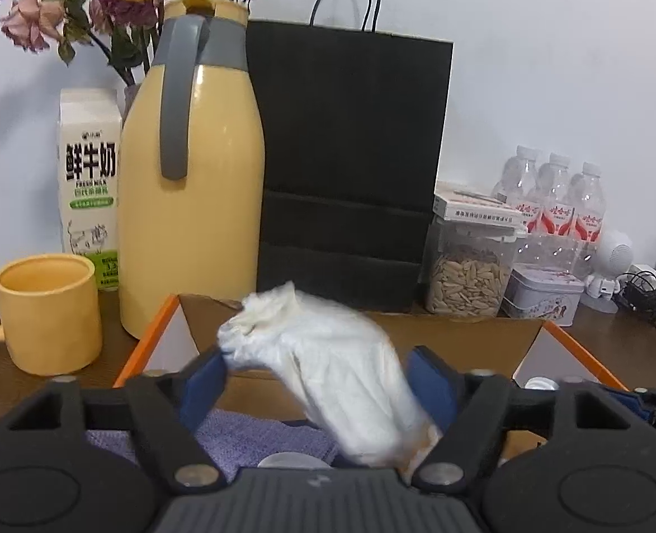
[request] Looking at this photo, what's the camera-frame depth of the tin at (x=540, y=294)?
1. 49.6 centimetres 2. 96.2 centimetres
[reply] 1.
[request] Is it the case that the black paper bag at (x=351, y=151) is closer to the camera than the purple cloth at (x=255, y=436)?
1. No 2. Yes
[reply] 1.
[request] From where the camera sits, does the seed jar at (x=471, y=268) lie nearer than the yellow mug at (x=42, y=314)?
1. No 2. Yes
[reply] 1.
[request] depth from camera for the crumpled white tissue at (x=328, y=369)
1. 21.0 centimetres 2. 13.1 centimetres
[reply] 2.
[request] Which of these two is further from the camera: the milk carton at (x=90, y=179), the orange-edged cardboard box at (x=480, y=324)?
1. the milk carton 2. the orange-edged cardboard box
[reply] 1.
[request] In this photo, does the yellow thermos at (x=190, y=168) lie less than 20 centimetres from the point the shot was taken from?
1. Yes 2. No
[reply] 2.
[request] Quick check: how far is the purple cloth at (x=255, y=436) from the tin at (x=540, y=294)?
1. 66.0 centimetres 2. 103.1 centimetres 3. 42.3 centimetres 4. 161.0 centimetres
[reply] 3.
